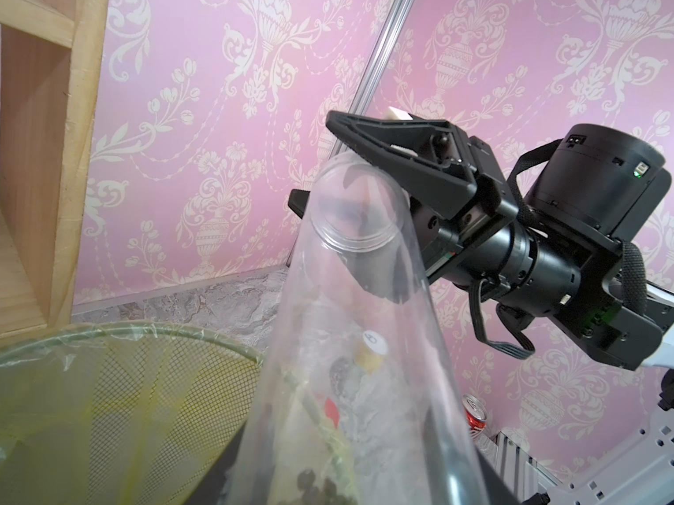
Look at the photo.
Query: How far is the point at (184, 455) away from the point at (98, 136) in metres?
Result: 0.43 m
Query: The point at (482, 31) and the point at (230, 475): which is further from the camera?
Result: the point at (482, 31)
Query: How far would I have to move to get from the point at (352, 136) to the point at (482, 31) in a straight line in metres?
Result: 0.74 m
Query: How far away does the point at (98, 136) sit from the point where this was shot in metres?
Result: 0.45 m
Query: Let me know the depth of the point at (352, 136). Give it in metres.
Result: 0.15 m
Query: From the point at (414, 147), how far is the point at (132, 477) in metres?
Result: 0.35 m
Query: Check: the point at (414, 147) nearer than 0.13 m to camera?
Result: no
Query: How far away from the viewer does the point at (184, 455) sit in metres?
Result: 0.28 m
